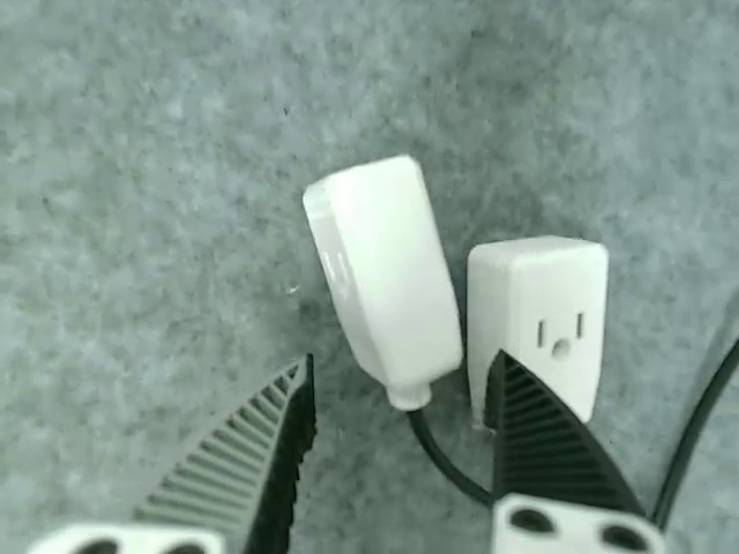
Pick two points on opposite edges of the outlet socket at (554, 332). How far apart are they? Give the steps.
True span ≈ 3.4 cm
Endpoints: (468, 332), (603, 332)
Span in the image = 603 − 468 = 135 px
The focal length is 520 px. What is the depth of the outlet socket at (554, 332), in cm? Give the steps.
Distance from the camera = focal length × true span / span in the image = 520 × 3.4 / 135 = 13.1 cm
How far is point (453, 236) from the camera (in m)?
0.14
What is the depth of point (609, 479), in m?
0.08
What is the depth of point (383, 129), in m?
0.14
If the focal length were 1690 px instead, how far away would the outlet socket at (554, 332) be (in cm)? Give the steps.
Distance from the camera = focal length × true span / span in the image = 1690 × 3.4 / 135 = 42.6 cm
